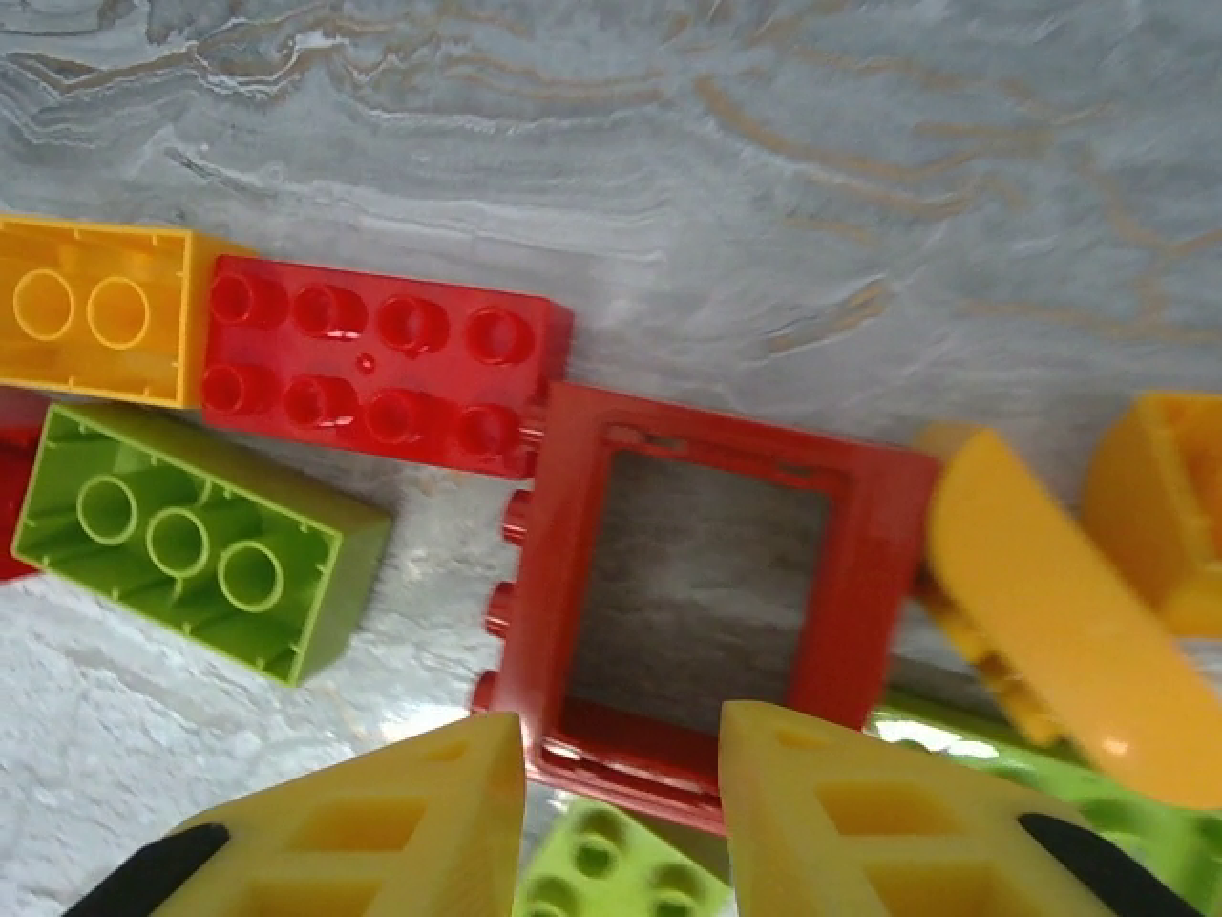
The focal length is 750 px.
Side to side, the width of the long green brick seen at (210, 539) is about 3.6 cm.
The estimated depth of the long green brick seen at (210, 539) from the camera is 13.6 cm.
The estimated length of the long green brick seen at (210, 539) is 6.6 cm.
